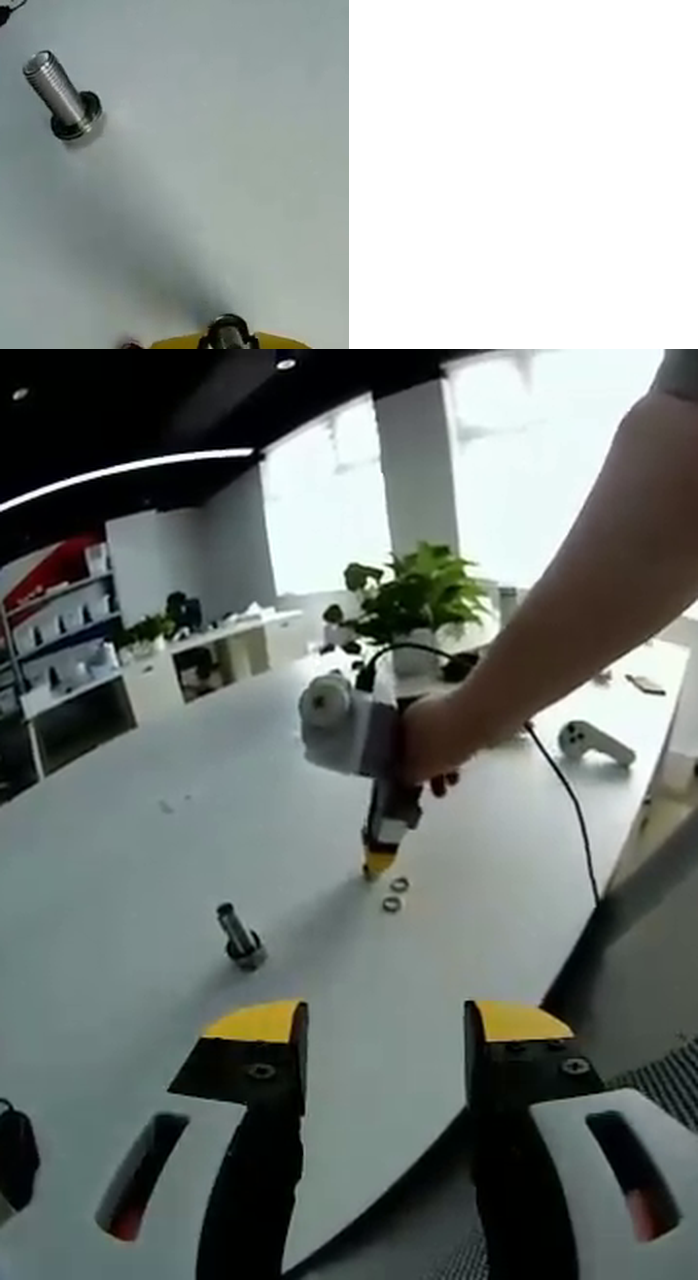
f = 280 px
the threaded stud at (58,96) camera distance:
13.8 cm
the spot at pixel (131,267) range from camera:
13.6 cm
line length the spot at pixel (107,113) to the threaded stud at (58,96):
4.6 cm
